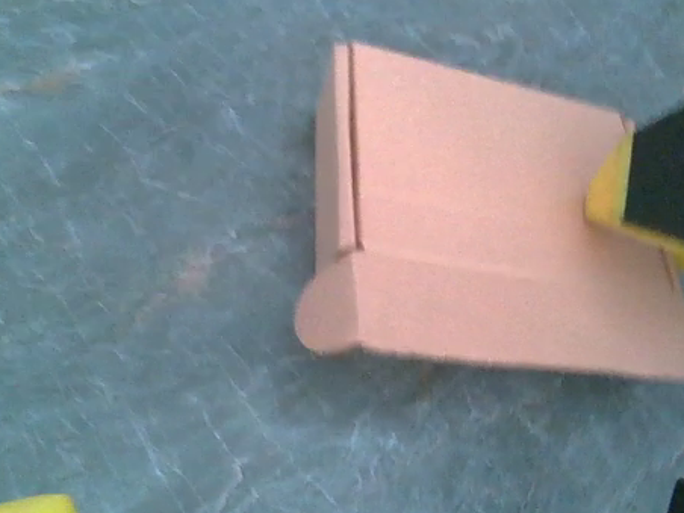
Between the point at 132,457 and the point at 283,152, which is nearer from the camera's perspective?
the point at 132,457

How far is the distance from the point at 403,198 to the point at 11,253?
138 millimetres

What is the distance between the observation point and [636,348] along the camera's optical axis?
0.731 ft

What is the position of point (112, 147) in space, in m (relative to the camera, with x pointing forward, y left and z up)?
(0.241, 0.091, 0.043)

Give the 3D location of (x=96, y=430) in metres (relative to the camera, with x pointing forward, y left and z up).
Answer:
(0.189, 0.078, -0.056)

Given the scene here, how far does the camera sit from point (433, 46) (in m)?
0.34

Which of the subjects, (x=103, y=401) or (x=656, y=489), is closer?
(x=103, y=401)

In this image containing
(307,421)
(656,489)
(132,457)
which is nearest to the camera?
(132,457)

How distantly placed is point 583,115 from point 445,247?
122 mm

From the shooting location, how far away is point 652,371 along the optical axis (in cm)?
22.1

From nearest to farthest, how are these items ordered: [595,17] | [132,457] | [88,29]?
1. [132,457]
2. [88,29]
3. [595,17]

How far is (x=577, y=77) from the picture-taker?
36.8 centimetres

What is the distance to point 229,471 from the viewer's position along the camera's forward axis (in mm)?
195

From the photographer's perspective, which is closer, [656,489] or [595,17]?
[656,489]

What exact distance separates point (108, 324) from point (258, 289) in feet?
0.18

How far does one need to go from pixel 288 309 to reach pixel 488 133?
11.2 cm

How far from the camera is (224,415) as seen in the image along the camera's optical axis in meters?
0.20

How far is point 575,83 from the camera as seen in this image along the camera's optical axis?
36.5 cm

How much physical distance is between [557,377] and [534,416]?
0.02m

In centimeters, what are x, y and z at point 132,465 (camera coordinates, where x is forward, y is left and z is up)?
(18.7, 6.6, -6.6)

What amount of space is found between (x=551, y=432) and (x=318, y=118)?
0.16 metres

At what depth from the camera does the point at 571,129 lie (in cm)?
27.5

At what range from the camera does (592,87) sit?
369 mm
